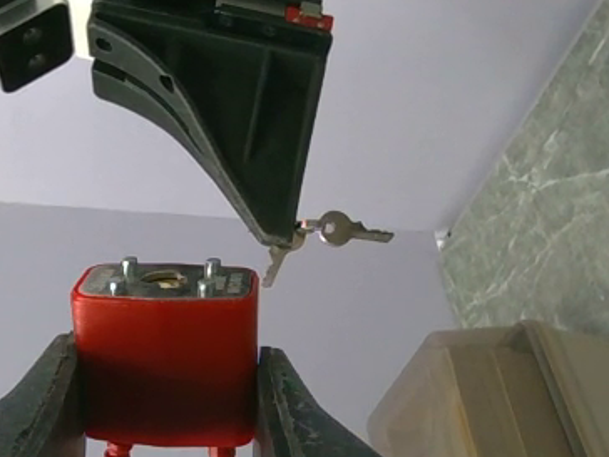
In camera coordinates, the red square tag near [163, 347] has a depth of 0.12 m.
The vector from the surface at [226, 436] to the surface at [186, 49] has a length of 0.21 m.
The nearer to the camera, of the surface at [168, 233] and the key near [337, 225], is the key near [337, 225].
In this photo, of the surface at [169, 454] and the surface at [186, 49], the more distant one is the surface at [169, 454].
The range from the camera to the surface at [183, 131] is 0.31 m.
The depth offset of the surface at [258, 72] relative to the surface at [226, 436] is 0.18 m.
From the lens, the surface at [444, 131] is about 1.01 m away.
distance from the key near [337, 225] to the red square tag near [163, 347] is roughly 0.18 m
